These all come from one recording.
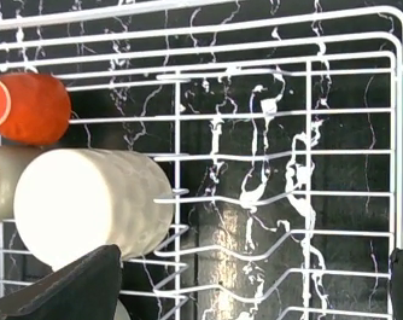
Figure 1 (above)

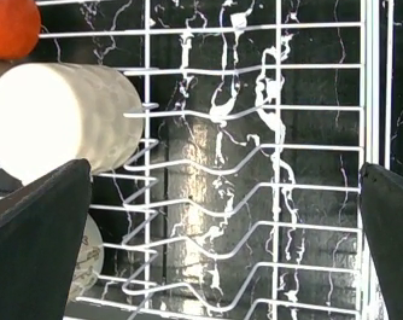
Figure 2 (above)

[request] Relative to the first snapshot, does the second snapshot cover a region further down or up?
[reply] Down
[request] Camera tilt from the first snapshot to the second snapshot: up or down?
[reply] Down
